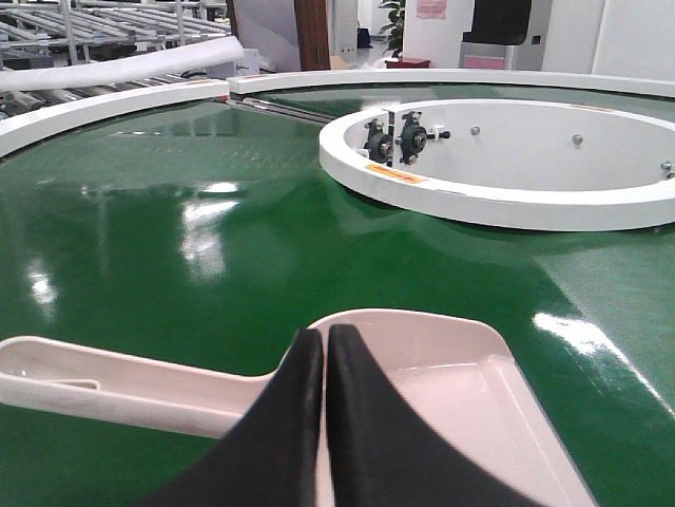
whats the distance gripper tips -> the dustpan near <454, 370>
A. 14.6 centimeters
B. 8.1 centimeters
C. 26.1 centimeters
C.
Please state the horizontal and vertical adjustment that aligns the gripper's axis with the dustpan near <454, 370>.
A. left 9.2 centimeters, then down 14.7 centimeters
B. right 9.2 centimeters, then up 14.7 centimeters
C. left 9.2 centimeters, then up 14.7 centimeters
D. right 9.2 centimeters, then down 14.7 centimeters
D.
